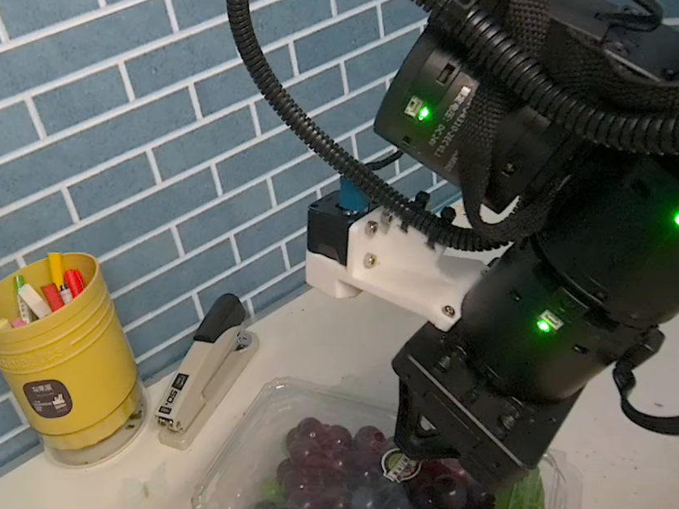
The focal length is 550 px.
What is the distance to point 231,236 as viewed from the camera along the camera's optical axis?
0.622m

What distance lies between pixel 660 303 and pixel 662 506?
25.8 centimetres

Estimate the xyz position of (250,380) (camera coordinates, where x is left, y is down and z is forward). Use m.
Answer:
(0.093, 0.118, 0.544)

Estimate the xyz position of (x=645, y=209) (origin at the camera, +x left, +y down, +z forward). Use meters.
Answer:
(-0.087, -0.013, 0.190)

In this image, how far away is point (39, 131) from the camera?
0.458m

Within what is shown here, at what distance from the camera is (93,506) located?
434mm

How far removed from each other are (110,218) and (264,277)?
0.213m

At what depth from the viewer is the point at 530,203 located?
0.205 meters

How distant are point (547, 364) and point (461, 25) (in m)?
0.125

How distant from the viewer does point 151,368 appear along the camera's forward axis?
59.8 centimetres

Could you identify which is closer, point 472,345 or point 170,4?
point 472,345

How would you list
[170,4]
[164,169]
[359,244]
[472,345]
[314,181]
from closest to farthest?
[472,345] → [359,244] → [170,4] → [164,169] → [314,181]

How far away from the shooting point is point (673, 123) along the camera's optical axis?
0.168 meters

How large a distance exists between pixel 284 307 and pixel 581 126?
19.20 inches

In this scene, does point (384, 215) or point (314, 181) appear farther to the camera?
point (314, 181)

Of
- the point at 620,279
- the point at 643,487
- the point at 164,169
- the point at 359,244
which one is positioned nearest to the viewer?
the point at 620,279

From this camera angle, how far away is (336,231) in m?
0.286

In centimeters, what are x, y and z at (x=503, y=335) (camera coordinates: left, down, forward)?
(-6.0, 3.0, 23.8)

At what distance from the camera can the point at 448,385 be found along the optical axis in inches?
10.14

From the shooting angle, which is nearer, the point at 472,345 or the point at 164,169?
the point at 472,345

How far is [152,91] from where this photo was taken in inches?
20.35

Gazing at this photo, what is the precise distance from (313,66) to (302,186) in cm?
12.9

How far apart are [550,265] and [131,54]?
1.396 feet
